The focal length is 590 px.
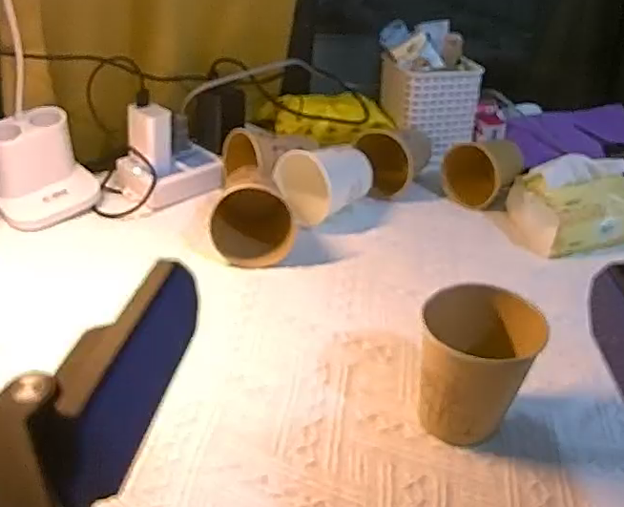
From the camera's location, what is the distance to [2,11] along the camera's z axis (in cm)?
44.1

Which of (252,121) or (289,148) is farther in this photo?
(252,121)

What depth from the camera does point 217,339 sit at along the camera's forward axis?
412 millimetres

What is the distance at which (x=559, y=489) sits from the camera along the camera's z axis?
0.306m

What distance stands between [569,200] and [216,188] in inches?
13.71

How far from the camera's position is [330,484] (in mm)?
315

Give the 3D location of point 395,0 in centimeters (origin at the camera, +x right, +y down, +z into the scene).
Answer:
(12.6, -39.0, 83.9)

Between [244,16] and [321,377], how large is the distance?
1.256 ft

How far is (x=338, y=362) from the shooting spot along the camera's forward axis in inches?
15.82

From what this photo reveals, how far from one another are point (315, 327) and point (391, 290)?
7.9cm

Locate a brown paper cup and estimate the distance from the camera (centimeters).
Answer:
(477, 363), 29.0 centimeters

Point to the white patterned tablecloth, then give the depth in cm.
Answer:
(299,495), 30.8 cm

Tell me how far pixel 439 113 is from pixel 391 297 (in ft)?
0.919

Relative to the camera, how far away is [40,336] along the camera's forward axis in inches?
15.16

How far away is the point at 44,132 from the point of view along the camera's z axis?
1.654 feet

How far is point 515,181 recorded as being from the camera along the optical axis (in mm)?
559

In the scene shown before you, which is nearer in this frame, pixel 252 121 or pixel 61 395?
pixel 61 395

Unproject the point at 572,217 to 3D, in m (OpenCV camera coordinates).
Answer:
(0.233, -0.026, 0.491)

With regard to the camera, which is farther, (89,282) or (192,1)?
(192,1)
